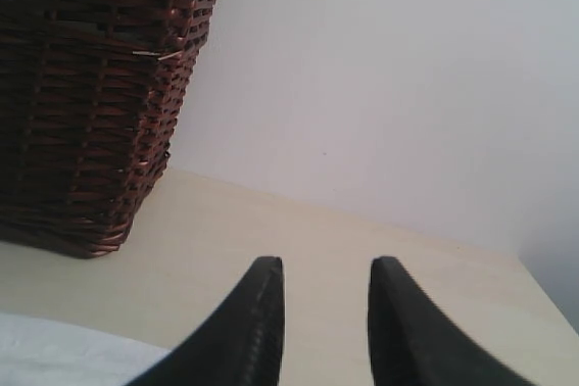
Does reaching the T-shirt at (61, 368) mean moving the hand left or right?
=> Left.
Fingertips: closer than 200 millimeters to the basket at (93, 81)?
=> No.
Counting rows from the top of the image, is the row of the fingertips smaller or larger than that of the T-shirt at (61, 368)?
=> Smaller.
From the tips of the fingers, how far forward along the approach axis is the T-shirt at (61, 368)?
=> Around 0.167 meters.
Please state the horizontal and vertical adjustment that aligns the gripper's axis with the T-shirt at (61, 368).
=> Left 0.173 meters; down 0.180 meters.
